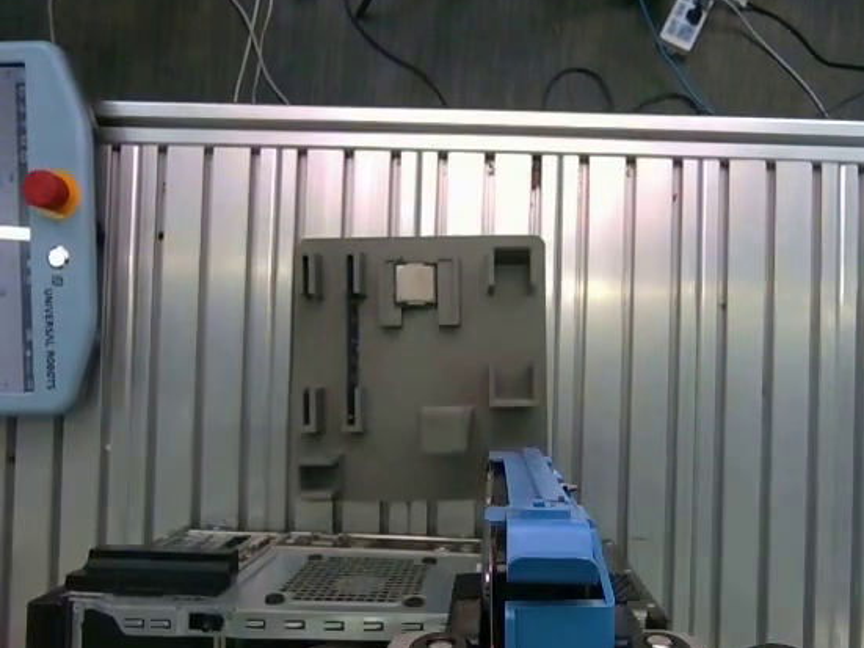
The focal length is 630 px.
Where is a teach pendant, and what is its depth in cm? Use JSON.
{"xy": [38, 245], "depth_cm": 48.8}
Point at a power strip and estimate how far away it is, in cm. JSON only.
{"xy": [687, 14], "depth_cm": 136.0}
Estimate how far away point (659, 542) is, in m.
0.523
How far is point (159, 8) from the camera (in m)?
1.389
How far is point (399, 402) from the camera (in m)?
0.516
